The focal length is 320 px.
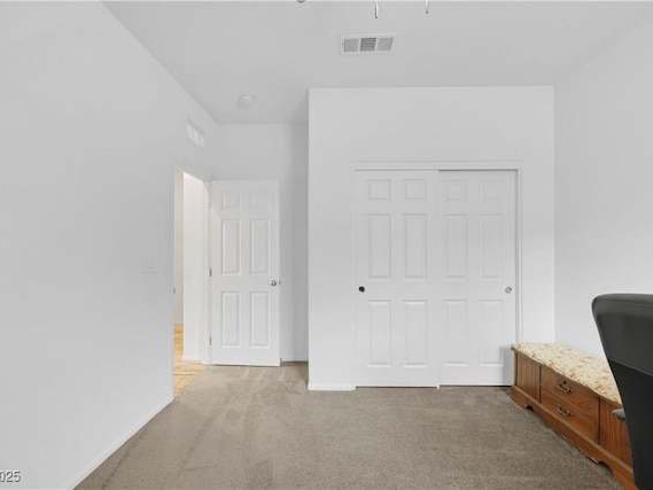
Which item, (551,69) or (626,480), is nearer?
(626,480)

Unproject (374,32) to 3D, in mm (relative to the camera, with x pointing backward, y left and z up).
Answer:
(-2210, -327, 1451)

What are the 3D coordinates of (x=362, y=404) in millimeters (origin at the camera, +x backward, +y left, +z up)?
(-2662, -291, -1314)

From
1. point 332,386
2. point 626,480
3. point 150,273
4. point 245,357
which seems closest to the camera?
point 626,480

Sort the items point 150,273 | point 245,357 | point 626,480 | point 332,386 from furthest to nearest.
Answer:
point 245,357
point 332,386
point 150,273
point 626,480

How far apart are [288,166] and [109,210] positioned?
2.15 meters

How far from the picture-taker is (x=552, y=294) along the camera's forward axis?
299cm

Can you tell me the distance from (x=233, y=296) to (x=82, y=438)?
192 centimetres

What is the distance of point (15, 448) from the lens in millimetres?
1378

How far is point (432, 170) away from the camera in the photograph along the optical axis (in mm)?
3009

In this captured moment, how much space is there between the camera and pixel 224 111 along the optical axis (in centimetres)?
345

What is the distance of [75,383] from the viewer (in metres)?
1.69

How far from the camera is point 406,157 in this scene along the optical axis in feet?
9.85

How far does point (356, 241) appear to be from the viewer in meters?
3.01

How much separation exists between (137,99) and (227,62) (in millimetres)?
747

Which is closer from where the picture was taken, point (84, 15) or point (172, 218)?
point (84, 15)

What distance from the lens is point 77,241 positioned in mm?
1726

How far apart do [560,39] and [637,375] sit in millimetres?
2456

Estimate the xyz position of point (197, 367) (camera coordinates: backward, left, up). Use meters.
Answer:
(-3.51, 1.41, -1.34)

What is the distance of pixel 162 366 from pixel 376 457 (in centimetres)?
176

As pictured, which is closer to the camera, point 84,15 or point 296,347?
point 84,15

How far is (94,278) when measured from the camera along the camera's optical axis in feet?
6.05

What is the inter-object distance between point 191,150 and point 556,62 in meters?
3.26
